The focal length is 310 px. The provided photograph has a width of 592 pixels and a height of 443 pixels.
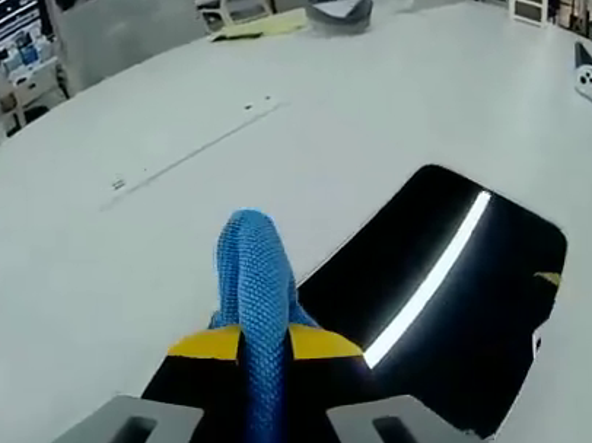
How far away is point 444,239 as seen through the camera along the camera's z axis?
0.208 m

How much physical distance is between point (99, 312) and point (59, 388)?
7.3 cm

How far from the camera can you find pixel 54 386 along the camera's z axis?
0.149 meters

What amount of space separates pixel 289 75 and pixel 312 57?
0.316 feet

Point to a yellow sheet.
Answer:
[258,22]

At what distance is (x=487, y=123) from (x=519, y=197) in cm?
13.2

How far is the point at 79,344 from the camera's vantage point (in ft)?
0.576

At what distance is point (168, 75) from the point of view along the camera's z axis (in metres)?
0.567

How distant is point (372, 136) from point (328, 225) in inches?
5.21

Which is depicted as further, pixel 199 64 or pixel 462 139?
pixel 199 64

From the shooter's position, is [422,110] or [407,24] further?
[407,24]

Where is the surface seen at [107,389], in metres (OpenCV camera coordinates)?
(-0.119, 0.117, 0.154)

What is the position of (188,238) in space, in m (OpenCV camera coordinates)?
(-0.087, 0.015, 0.242)

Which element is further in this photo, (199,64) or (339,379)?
(199,64)

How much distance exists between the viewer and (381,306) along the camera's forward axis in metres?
0.182

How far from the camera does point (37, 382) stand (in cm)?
14.8

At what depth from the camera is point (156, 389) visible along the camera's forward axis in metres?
0.066

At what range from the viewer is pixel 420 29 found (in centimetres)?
62.7
